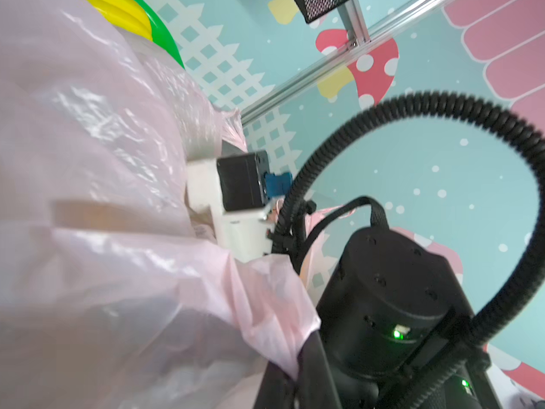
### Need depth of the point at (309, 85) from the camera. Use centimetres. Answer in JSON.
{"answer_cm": 85}

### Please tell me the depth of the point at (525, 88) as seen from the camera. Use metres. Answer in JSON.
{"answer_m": 0.58}

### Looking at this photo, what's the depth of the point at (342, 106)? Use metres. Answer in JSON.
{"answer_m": 0.79}

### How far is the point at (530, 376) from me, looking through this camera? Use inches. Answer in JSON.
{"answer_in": 20}

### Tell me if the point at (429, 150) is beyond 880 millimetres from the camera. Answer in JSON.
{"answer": false}

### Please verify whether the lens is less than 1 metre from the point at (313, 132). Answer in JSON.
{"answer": true}

